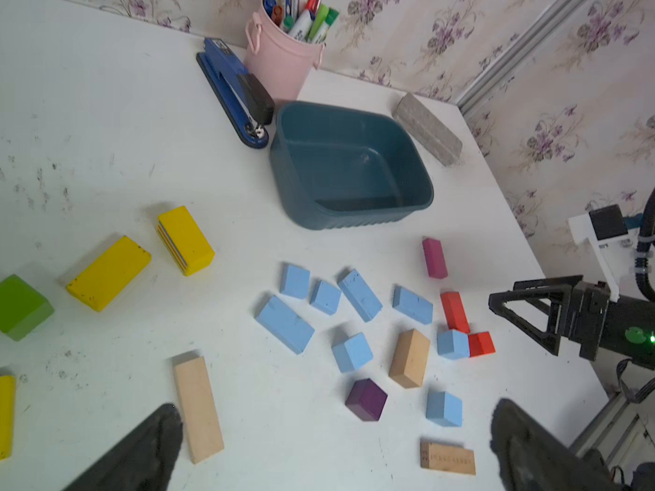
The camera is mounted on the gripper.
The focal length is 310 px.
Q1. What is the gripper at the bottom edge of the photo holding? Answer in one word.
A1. Nothing

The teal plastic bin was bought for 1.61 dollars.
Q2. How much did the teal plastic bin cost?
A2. 1.61 dollars

Q3. Distance, pixel (279, 370) to the green block at (11, 307)?
A3. About 21.7 cm.

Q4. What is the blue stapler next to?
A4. The blue stapler is next to the pink cup of pens.

Q5. Work out how far the green block at (11, 307) is from the camera's viewpoint.
A5. The depth is 23.3 cm.

Q6. What depth does the camera see pixel (474, 244) at?
A6. Maybe 59.3 cm.

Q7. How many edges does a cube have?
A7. A cube has twelve edges.

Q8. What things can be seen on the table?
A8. Coloured blocks, a bin, a stapler, a pen cup

